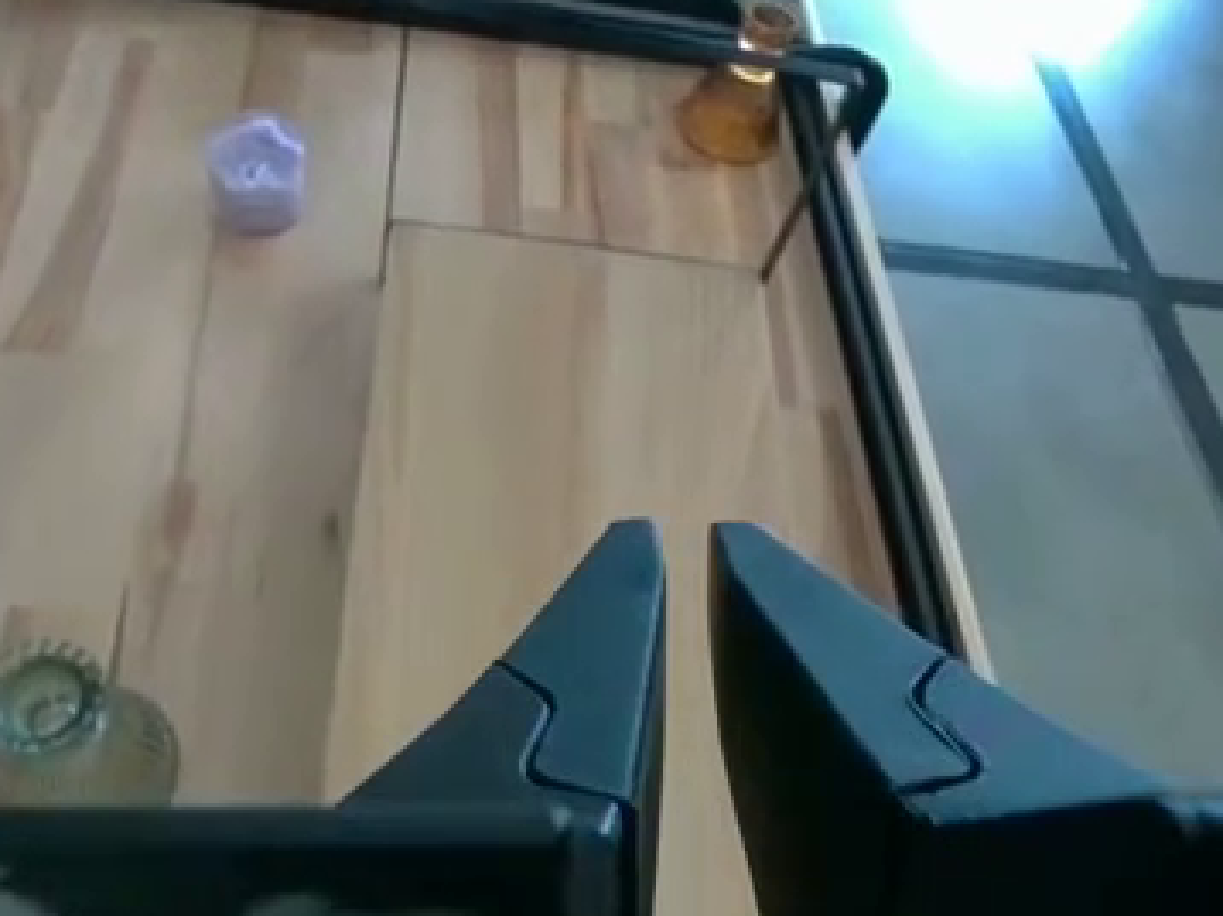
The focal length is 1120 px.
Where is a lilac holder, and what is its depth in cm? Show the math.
Pixel: (254, 148)
Edge pixels: (254, 114), (254, 234)
Apparent span = 234 − 114 = 120 px
True span ≈ 6.4 cm
Depth = focal length × true span / apparent span = 1120 × 6.4 / 120 = 59.7 cm
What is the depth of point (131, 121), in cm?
62.7
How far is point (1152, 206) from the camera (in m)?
2.22
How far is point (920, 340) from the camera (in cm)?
184.4
